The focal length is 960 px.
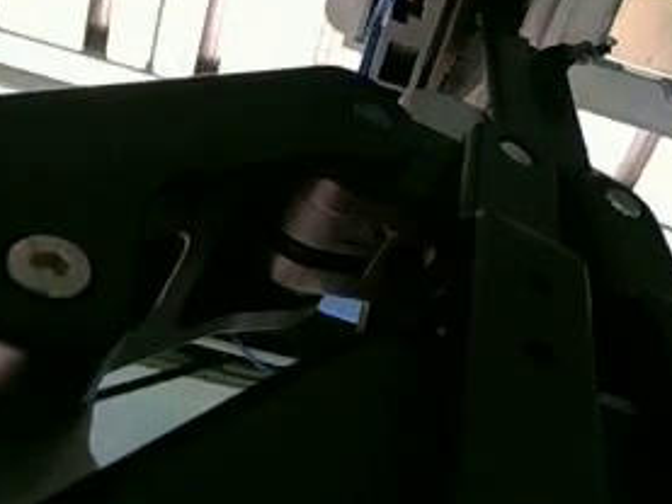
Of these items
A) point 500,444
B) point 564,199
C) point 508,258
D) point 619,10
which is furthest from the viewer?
point 619,10

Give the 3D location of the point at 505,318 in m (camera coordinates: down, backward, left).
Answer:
(0.006, -0.085, -0.015)

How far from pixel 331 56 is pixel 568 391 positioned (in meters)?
0.267

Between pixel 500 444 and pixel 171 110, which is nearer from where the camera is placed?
pixel 500 444

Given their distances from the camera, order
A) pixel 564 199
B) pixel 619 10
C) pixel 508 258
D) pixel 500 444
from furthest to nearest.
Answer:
pixel 619 10
pixel 564 199
pixel 508 258
pixel 500 444

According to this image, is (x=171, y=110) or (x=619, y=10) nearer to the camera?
(x=171, y=110)

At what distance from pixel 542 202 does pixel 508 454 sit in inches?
1.73

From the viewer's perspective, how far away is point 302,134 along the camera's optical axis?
10.6cm

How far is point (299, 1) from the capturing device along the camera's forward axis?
0.323 metres

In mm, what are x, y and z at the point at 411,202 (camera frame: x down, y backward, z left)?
(-6, -111, -9)

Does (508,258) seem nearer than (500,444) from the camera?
No

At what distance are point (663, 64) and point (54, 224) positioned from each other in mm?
257

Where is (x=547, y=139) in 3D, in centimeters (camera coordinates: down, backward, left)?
(-1.5, -12.7, -2.9)

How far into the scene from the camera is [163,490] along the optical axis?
0.227 ft

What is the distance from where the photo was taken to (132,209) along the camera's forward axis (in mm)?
88

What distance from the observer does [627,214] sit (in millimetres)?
117

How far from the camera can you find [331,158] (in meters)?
0.106

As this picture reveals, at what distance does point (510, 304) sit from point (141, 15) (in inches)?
10.85

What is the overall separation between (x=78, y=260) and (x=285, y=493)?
25 millimetres

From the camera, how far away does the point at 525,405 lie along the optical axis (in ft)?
0.253

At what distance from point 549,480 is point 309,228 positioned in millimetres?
49

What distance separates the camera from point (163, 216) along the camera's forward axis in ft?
0.309

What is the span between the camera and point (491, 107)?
0.133 metres
